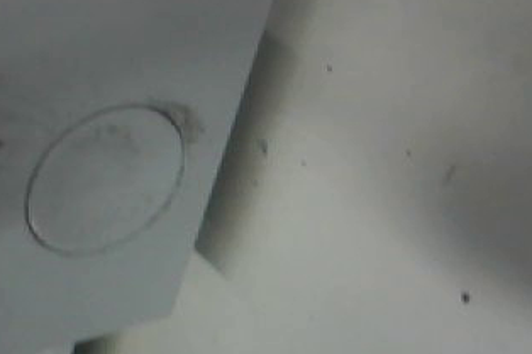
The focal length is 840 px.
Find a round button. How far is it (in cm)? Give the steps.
Location: (107, 177)
Edges: (31, 225), (180, 135)
Size in pixels = sqrt((180 - 31)^2 + (225 - 135)^2) = 174 px
Physical size ≈ 3.4 cm
Distance = focal length * physical size / size in pixels = 840 * 3.4 / 174 = 16.4 cm
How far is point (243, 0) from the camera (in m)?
0.155
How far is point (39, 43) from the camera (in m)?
0.137
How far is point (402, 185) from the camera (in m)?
0.163
